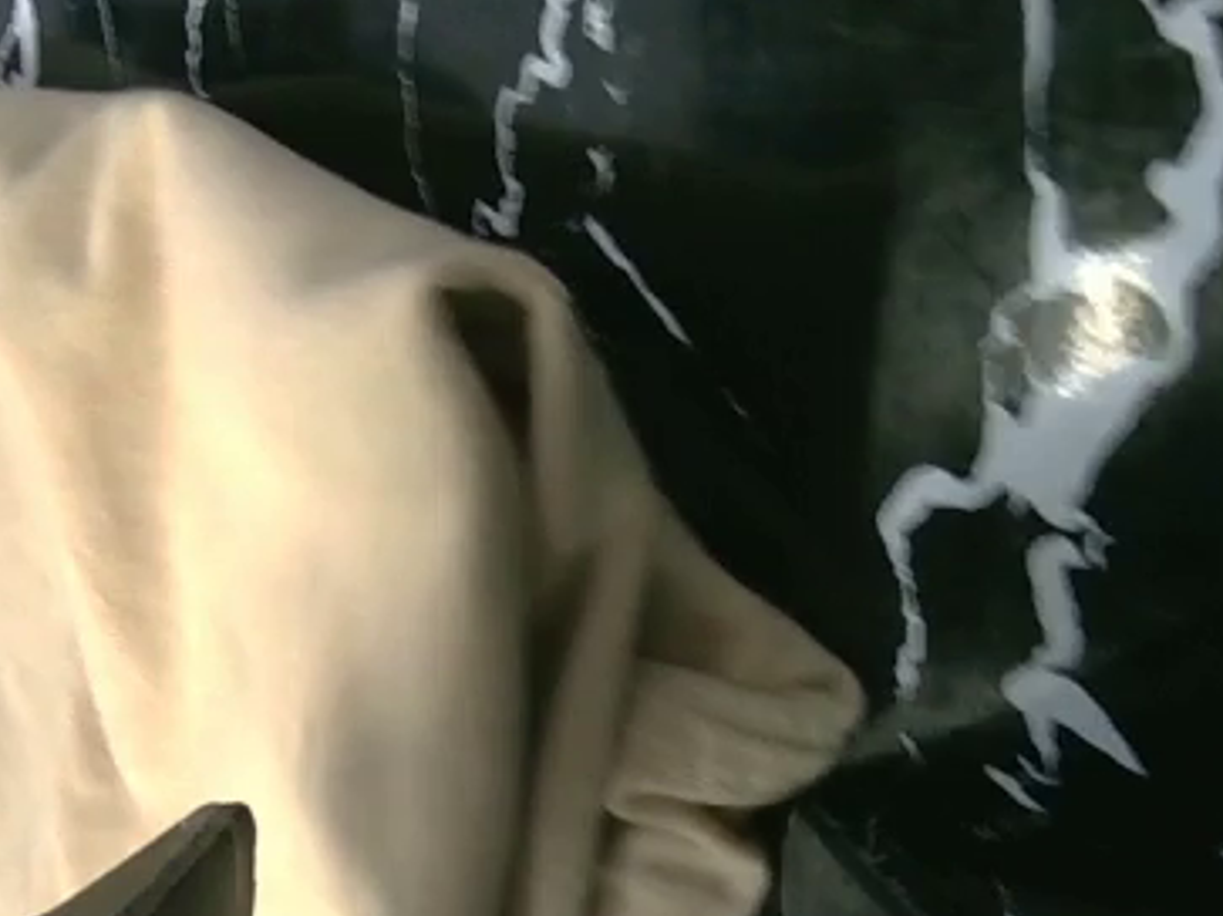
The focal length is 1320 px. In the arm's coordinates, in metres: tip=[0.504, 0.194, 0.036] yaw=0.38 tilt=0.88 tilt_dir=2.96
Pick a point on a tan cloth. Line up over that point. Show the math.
Tan cloth: at (254, 500)
Spot straight below the gripper: (516, 829)
Gap right in the picture ~ -0.041 m
Gap up in the picture ~ 0.030 m
Picture right, in the arm's axes = (cos(yaw), sin(yaw)) = (cos(0.38), sin(0.38)) = (0.929, 0.371)
Picture up, in the arm's axes = (-sin(yaw), cos(yaw)) = (-0.371, 0.929)
Move = gap right * picture right + gap up * picture up = -0.041 * (0.929, 0.371) + 0.030 * (-0.371, 0.929) = (-0.049, 0.013) m
New position = tip + move = (0.504, 0.194) + (-0.049, 0.013) = (0.455, 0.207) m
Distance to move = sqrt((-0.049)**2 + 0.013**2) = 0.051 m
Already lined up (within 0.02 m)? 0.051 >= 0.02, so no
